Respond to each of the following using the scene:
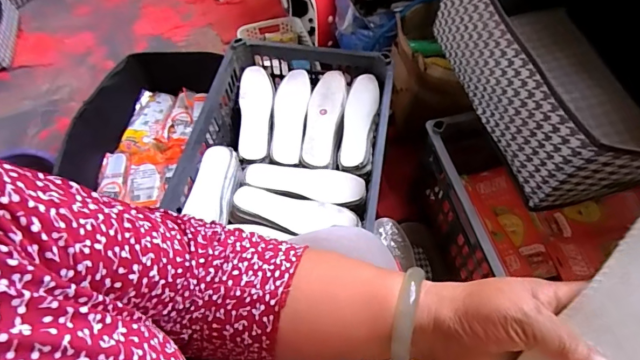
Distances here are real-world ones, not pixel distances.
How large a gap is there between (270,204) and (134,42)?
967mm

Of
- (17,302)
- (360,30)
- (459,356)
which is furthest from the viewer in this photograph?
(360,30)

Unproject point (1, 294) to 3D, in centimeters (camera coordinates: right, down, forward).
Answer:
(-14.4, 5.2, 17.7)

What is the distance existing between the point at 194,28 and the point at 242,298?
1222mm

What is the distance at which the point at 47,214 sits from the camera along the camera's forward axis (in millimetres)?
213

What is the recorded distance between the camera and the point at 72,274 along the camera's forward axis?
0.220 meters

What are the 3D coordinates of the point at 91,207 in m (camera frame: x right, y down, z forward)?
(-0.145, 0.017, 0.250)

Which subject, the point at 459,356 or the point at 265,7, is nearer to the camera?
the point at 459,356

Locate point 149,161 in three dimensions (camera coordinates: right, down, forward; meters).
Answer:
(-0.422, -0.046, 0.976)

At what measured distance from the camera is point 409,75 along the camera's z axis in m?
0.880

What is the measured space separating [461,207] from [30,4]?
1724 mm

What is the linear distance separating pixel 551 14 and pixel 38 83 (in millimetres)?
1442

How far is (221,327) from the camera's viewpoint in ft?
1.035

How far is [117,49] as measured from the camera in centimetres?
134.4

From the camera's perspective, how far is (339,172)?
74.1 centimetres

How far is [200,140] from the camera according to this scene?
75.2 cm

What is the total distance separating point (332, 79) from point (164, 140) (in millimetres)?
466

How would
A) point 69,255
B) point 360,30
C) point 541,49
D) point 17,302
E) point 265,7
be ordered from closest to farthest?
point 17,302 < point 69,255 < point 541,49 < point 360,30 < point 265,7

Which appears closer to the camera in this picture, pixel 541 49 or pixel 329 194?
pixel 329 194

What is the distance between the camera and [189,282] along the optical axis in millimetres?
300

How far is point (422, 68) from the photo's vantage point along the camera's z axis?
0.816 meters

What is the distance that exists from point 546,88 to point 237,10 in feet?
3.749
